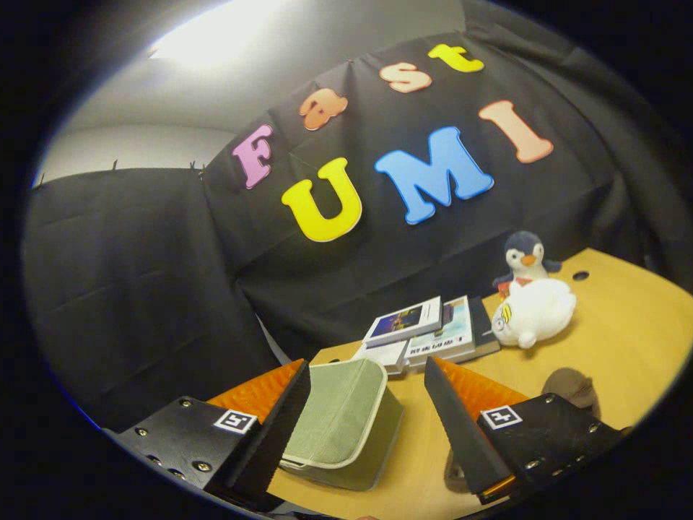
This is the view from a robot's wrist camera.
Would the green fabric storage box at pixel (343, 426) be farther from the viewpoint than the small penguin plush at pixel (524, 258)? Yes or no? No.
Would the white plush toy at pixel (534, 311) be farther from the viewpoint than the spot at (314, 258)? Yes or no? No.
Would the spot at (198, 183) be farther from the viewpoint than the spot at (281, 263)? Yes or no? Yes.
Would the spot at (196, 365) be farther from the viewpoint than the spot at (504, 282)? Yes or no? Yes.
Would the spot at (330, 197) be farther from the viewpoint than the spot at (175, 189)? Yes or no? No.
